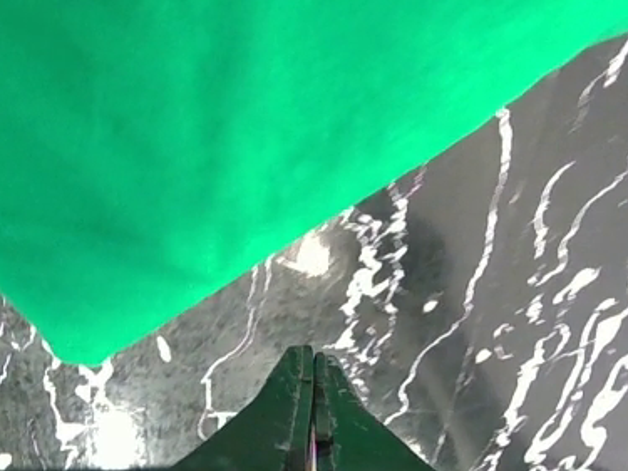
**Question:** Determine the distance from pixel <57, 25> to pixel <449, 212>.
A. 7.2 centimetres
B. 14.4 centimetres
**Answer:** B. 14.4 centimetres

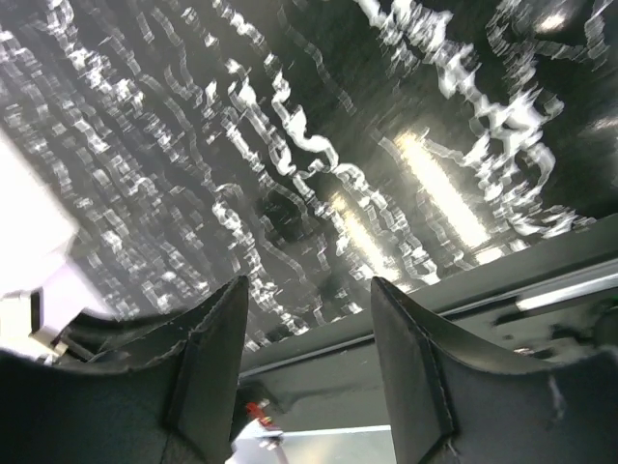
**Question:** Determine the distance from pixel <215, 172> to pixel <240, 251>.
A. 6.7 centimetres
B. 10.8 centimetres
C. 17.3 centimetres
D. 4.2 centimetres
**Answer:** B. 10.8 centimetres

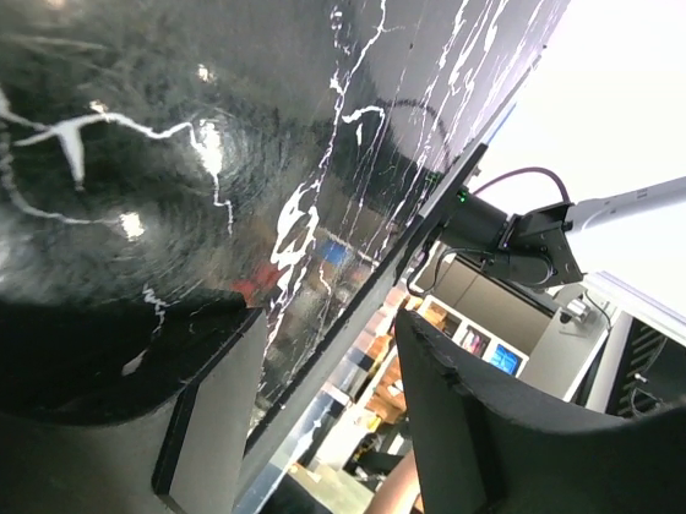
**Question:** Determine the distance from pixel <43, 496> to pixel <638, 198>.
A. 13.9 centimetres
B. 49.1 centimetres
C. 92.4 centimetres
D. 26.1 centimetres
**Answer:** B. 49.1 centimetres

